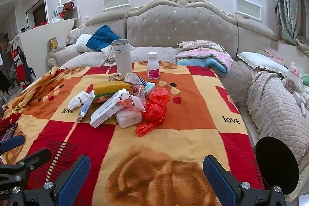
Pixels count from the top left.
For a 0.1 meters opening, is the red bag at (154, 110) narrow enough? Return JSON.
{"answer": true}
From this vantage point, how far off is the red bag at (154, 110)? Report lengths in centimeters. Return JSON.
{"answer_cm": 31.0}
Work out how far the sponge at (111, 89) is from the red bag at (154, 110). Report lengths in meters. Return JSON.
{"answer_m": 0.125}
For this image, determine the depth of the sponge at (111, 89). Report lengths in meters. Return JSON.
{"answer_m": 0.334}
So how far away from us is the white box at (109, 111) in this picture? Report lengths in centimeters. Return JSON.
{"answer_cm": 31.4}
